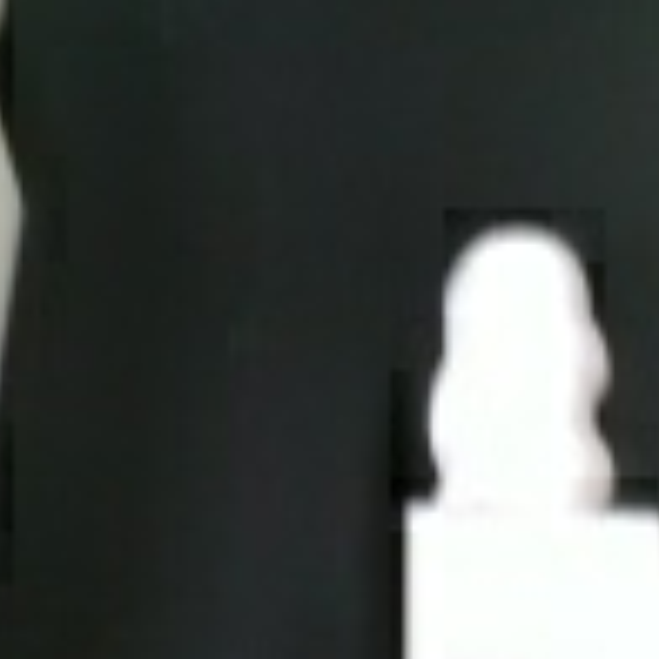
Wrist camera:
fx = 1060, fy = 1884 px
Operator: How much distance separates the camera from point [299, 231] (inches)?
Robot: 6.6 inches
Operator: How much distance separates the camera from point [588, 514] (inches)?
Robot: 4.7 inches
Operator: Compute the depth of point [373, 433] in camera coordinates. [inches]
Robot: 6.2 inches
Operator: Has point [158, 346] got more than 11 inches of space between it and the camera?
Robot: No
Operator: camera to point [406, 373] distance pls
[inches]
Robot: 6.3 inches
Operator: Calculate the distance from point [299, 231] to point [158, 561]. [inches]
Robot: 1.5 inches
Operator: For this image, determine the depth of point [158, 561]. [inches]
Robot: 6.1 inches
